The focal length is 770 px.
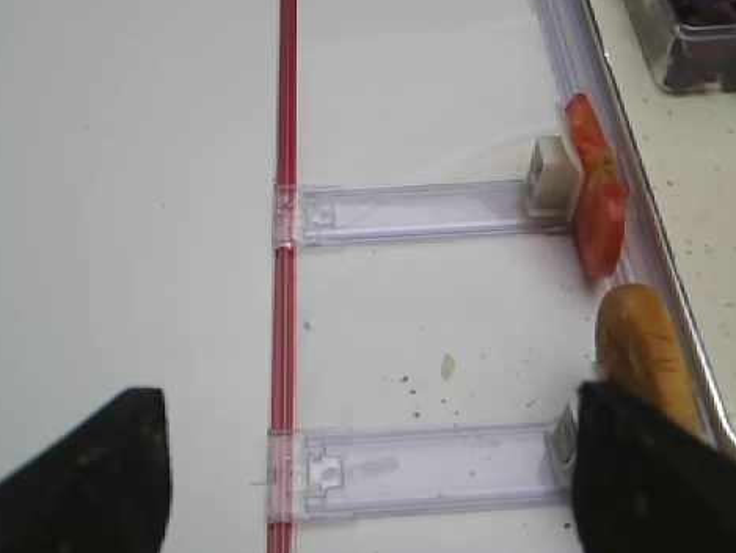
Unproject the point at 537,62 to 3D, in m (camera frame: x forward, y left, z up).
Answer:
(0.467, -0.103, 0.131)

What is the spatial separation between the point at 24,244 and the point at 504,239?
25.1 centimetres

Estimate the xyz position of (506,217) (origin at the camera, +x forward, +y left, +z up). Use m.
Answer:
(0.405, -0.073, 0.031)

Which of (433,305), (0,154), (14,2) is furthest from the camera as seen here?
(14,2)

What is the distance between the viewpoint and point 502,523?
12.66 inches

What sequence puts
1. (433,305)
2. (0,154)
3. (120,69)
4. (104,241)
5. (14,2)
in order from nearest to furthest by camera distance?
(433,305), (104,241), (0,154), (120,69), (14,2)

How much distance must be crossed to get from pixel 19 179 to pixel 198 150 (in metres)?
0.099

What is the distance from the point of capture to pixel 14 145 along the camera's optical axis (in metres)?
0.444

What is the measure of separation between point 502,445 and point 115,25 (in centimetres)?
36.1

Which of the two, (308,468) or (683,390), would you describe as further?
(308,468)

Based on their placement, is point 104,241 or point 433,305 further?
point 104,241

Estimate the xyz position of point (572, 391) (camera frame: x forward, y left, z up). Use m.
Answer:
(0.352, -0.093, -0.052)

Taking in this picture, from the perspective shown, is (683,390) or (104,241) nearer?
(683,390)

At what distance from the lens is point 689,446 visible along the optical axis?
0.311ft

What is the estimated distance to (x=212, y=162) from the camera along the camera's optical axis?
432 millimetres

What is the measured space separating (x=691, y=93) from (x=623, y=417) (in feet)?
1.304

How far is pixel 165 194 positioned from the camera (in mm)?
421

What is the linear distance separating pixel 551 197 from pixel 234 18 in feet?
0.814

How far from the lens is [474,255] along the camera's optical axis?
1.290 feet

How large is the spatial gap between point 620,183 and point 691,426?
13.4cm

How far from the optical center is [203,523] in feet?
1.068

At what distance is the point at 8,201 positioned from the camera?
1.382ft

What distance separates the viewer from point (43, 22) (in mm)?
501
